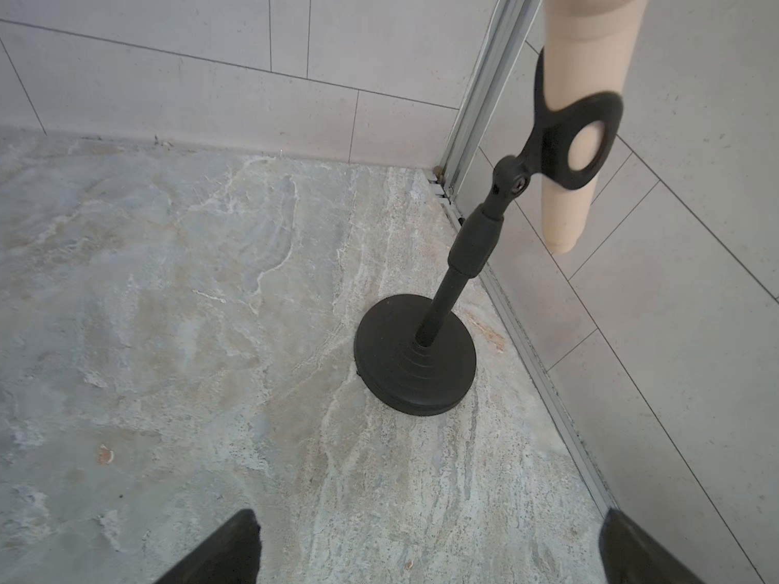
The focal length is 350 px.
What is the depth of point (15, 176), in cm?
32.1
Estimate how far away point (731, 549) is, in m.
0.257
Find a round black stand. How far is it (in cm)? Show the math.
Location: (420, 378)
Edges: (361, 322), (468, 389)
Size in pixels = √((468 - 361)² + (389 - 322)²) = 126 px
Real size ≈ 11.7 cm
Distance = focal length · real size / size in pixels = 350 · 11.7 / 126 = 32.5 cm
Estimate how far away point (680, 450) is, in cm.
28.2
